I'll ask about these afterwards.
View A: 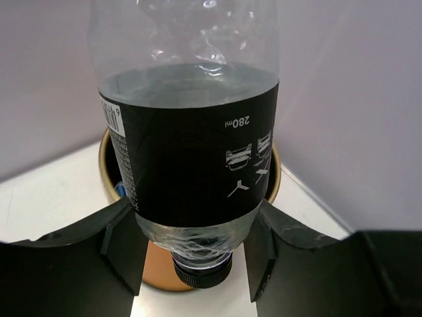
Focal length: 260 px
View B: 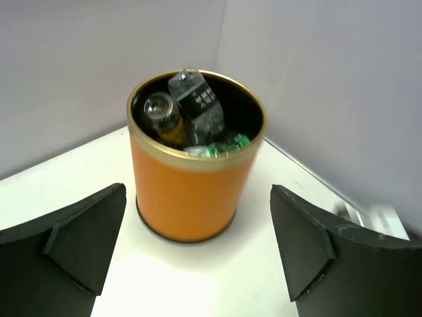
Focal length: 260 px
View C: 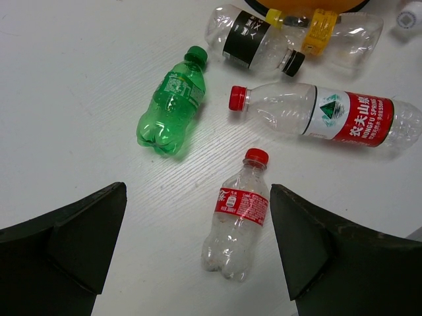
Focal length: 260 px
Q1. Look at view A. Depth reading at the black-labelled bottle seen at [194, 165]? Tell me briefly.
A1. Approximately 3.2 inches.

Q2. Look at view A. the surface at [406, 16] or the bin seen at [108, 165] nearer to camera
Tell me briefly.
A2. The bin seen at [108, 165].

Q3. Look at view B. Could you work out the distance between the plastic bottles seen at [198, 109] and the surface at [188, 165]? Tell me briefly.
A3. Just about 4.6 inches.

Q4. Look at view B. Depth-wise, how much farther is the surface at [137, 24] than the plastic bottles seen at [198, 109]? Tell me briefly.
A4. The surface at [137, 24] is 6.2 inches farther back.

